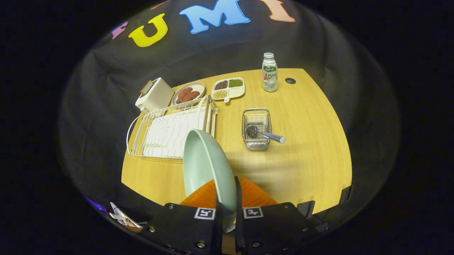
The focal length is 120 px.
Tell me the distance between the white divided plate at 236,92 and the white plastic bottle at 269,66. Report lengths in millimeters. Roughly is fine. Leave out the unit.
198

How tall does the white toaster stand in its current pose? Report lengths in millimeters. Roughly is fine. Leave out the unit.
159

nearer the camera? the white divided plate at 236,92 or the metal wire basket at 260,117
metal wire basket

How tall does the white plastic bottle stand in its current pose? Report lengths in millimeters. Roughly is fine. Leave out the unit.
186

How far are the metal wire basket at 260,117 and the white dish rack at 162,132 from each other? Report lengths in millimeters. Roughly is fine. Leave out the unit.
421

